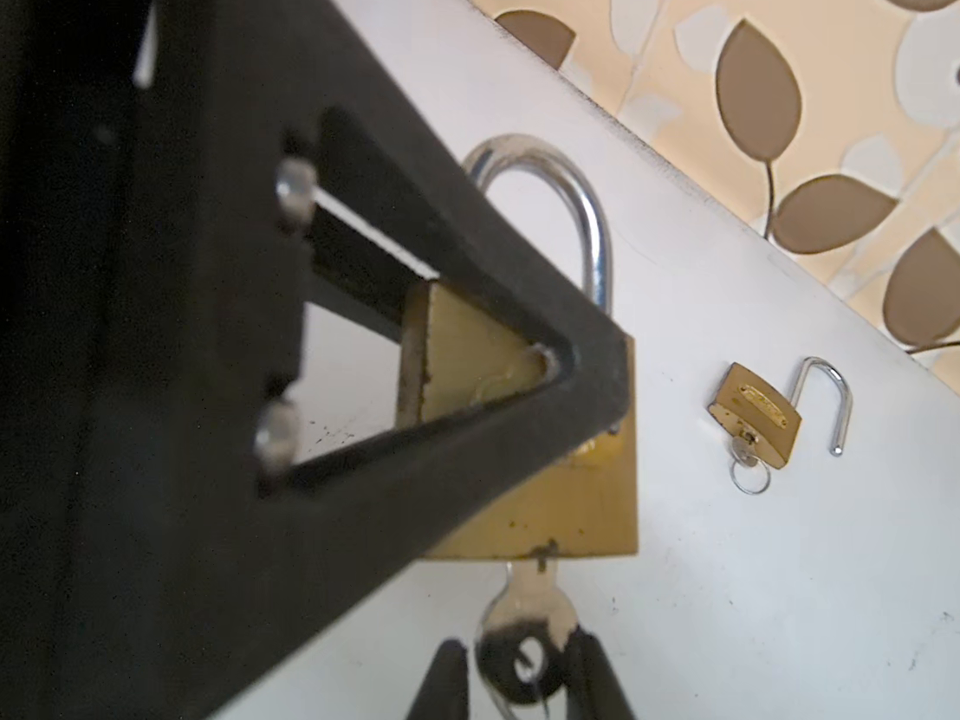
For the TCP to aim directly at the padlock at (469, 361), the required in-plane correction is 0 inches to the left and 2 inches up.
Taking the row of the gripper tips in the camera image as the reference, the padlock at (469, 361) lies above it.
